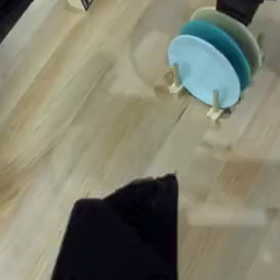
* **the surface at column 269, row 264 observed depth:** 45.6 centimetres.
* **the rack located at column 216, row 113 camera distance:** 51.4 centimetres.
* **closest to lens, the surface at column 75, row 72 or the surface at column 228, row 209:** The surface at column 228, row 209.
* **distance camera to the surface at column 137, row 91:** 56.2 centimetres.
